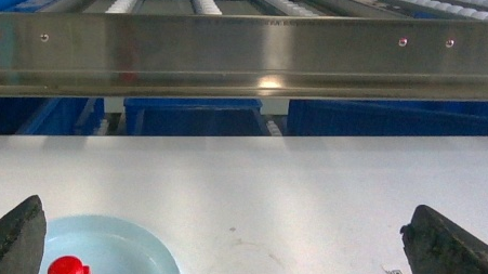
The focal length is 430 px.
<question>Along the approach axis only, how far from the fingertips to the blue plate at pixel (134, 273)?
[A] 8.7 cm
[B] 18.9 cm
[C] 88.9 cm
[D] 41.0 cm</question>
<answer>B</answer>
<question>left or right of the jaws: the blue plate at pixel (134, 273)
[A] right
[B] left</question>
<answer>B</answer>
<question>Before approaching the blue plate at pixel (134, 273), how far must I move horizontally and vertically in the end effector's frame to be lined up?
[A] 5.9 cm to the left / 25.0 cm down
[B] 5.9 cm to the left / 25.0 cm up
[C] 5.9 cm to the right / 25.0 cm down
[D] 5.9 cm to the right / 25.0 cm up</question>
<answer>A</answer>
